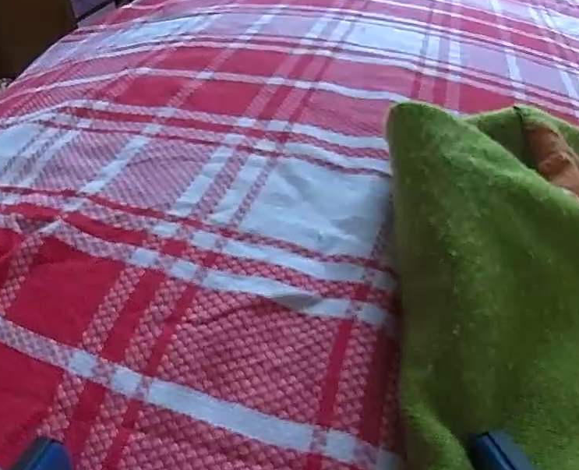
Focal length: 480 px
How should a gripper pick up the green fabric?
Pinch a raised edge or corner of the fabric gently and lift it slowly so that it doesn't slip or bunch up.

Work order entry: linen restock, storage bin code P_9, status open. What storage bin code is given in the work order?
The storage bin code is P_9.

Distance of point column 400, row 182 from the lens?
I'd estimate 14.3 centimeters.

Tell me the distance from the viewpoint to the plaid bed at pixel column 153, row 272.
I'd estimate 14.3 centimeters.

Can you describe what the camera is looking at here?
A red, white and pink plaid cover is spread over what looks like a bed. On the right lies a piece of fuzzy green fabric with a bit of orange-brown material showing near its top edge. Dark blue tips, likely from the gripper, poke in at the bottom of the view.

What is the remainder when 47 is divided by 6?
The remainder is 5, since 6 times 7 is 42.

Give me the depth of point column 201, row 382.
The depth is 11.7 centimeters.

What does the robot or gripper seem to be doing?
Probably handling or folding a green cloth.

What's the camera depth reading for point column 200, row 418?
Estimated at 11.0 centimeters.

